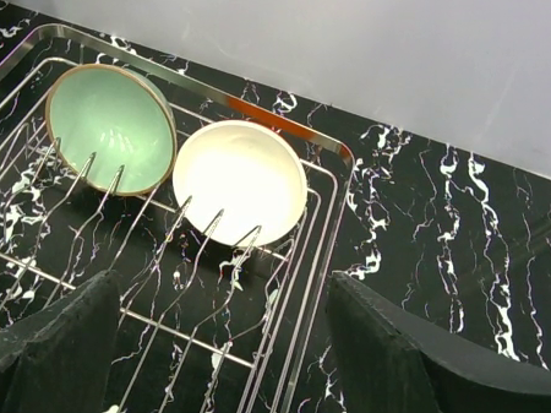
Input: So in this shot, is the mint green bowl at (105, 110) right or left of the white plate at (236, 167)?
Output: left
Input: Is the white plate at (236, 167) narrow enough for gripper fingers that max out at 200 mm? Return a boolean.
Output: true
